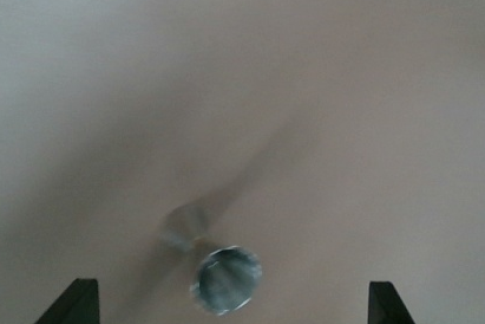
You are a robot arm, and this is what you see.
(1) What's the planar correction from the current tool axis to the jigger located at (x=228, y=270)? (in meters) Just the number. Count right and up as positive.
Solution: -0.016, -0.060
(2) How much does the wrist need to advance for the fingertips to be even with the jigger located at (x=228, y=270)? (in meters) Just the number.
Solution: 0.153
